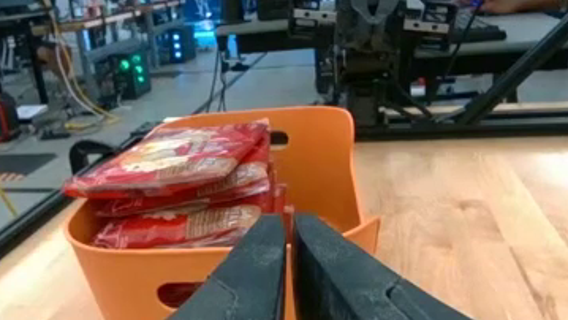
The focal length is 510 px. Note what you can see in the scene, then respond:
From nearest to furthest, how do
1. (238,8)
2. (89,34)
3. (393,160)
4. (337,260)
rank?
(337,260) < (393,160) < (238,8) < (89,34)

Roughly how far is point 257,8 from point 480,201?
0.72m

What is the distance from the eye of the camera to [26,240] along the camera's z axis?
54.9 centimetres

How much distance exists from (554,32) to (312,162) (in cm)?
41.8

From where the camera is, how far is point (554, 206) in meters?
0.51

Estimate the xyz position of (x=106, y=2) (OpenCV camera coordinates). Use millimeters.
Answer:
(-1601, -1421, 4480)

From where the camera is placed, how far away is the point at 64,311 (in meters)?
0.41

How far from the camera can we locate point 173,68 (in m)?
5.17

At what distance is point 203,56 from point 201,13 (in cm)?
44.7

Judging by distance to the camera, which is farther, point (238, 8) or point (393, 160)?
point (238, 8)

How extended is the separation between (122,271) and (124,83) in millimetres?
4568

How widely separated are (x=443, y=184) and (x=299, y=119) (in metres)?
0.19

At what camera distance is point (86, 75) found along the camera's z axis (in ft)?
14.08

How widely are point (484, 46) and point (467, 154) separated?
1.174 feet

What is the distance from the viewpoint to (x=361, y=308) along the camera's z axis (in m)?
0.07

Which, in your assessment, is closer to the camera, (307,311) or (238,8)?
(307,311)

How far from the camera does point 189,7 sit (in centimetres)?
502.0

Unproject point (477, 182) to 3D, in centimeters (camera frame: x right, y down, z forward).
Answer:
(20.9, 2.5, 57.6)

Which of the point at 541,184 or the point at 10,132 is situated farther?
the point at 10,132

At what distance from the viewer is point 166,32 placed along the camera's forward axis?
4.95 meters

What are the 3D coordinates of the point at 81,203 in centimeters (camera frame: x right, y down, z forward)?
(-12.6, 2.7, 31.1)

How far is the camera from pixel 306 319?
0.10 metres

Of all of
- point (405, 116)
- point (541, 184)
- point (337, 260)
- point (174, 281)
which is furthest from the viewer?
point (405, 116)
